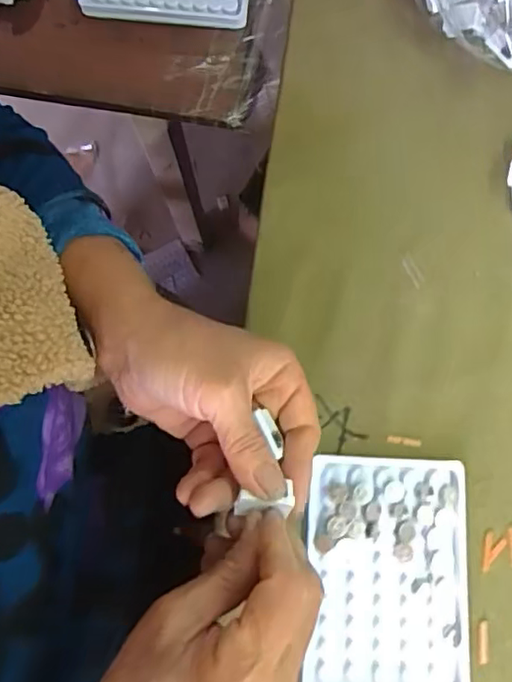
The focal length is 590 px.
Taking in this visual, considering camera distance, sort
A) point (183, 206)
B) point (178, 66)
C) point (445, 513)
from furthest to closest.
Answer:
point (183, 206), point (178, 66), point (445, 513)

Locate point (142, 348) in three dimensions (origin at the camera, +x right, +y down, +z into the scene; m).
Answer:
(-0.055, 0.002, 0.298)

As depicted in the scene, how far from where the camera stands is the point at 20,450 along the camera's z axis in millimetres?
318

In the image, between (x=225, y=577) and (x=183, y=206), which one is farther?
(x=183, y=206)

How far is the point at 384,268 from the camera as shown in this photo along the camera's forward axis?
0.387m

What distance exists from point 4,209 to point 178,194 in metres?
0.533

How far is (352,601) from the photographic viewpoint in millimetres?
370

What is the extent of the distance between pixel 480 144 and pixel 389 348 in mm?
161

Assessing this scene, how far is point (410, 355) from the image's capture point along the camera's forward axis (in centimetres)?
38.4

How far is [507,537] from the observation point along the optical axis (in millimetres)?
373

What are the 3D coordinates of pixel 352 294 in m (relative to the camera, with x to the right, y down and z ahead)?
(0.064, -0.032, 0.384)

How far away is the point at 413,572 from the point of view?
368mm

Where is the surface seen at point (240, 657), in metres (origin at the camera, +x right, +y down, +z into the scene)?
(-0.005, 0.116, 0.241)

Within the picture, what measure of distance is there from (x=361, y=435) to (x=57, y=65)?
362mm

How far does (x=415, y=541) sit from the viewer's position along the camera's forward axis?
366 mm

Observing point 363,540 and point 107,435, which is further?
point 107,435

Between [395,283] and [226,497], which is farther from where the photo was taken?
[395,283]

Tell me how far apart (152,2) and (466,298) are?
328 millimetres

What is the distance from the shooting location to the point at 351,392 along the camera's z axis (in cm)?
38.1

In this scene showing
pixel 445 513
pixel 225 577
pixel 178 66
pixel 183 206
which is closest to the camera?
pixel 225 577

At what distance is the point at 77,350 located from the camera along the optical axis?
30.3cm

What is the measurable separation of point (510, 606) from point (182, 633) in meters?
0.214

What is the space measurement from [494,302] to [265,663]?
257 millimetres
